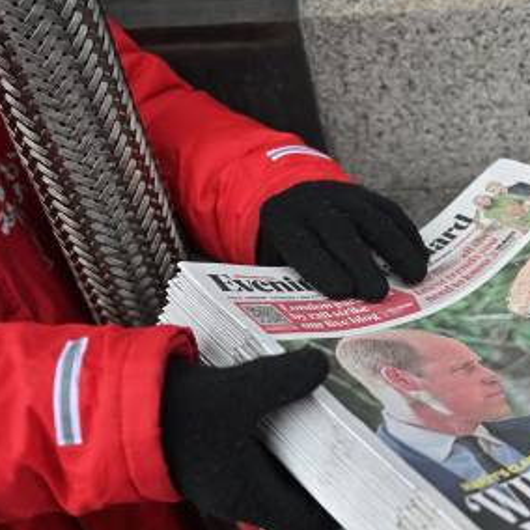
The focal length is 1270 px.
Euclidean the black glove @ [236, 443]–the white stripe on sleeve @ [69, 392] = 9.2 centimeters
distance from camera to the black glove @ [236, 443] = 67.5 centimeters
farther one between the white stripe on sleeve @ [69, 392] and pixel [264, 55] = Pixel [264, 55]
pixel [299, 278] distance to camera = 81.4 centimeters
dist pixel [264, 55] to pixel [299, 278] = 35.5 centimeters
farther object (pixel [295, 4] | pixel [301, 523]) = Pixel [295, 4]
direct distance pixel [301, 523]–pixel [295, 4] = 55.2 centimeters
